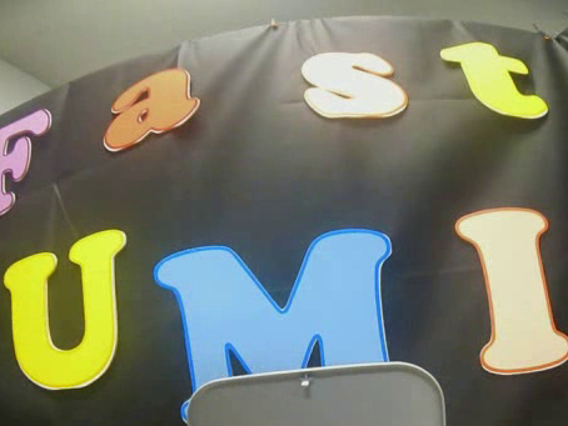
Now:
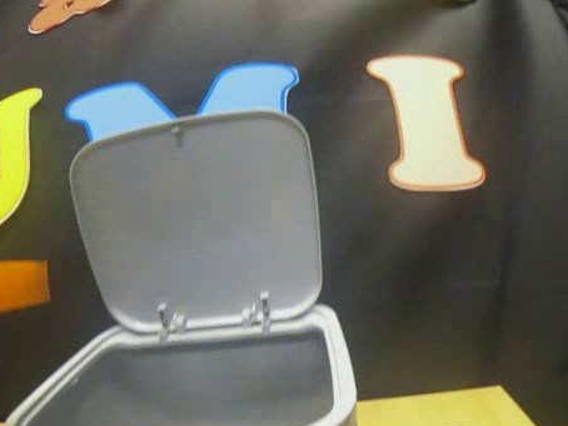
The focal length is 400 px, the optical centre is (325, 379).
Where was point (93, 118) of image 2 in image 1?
[184, 286]
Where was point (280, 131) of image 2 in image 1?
[410, 382]
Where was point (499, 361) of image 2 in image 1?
out of view
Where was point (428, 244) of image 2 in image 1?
[517, 424]
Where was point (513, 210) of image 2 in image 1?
out of view
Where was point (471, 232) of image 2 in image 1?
[557, 408]
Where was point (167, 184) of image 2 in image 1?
out of view
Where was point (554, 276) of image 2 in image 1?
out of view
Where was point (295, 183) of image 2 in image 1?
out of view
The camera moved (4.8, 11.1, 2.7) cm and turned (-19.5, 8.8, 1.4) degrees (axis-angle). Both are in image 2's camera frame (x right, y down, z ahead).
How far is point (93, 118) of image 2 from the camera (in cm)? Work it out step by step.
Same point in image 1: (184, 286)
Lens distortion: too large to triangulate
Depth by eye ≈ 39.7 cm
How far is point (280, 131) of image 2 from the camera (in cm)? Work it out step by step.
Same point in image 1: (410, 382)
Lens distortion: too large to triangulate
Depth by eye ≈ 23.3 cm
